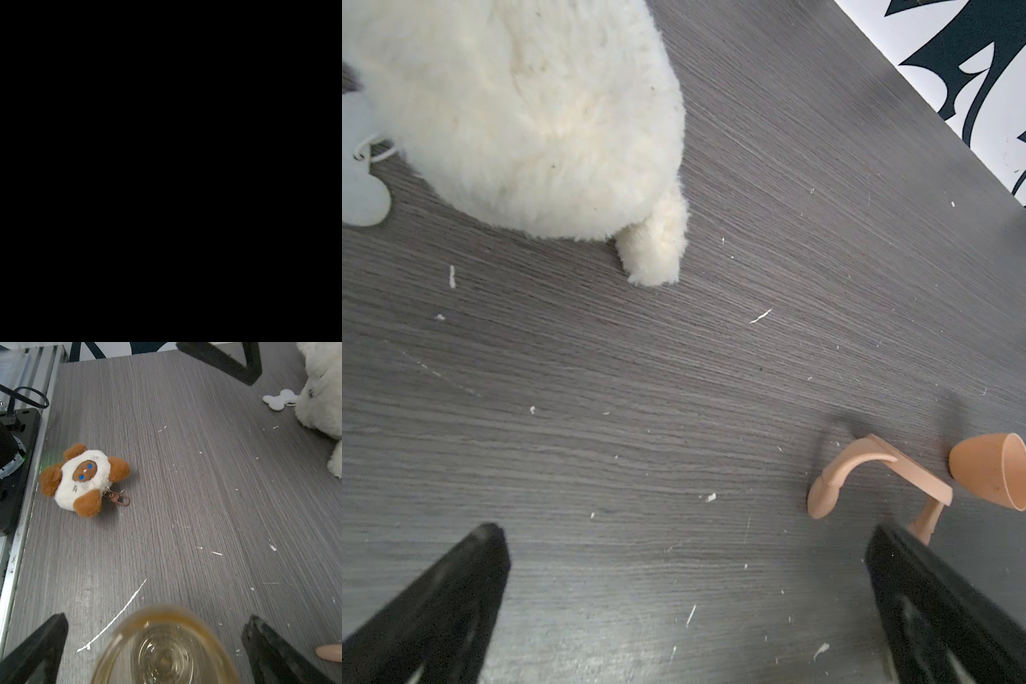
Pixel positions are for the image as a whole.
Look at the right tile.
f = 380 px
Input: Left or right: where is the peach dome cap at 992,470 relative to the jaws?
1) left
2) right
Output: 2
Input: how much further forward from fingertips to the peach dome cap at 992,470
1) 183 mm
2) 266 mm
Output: 1
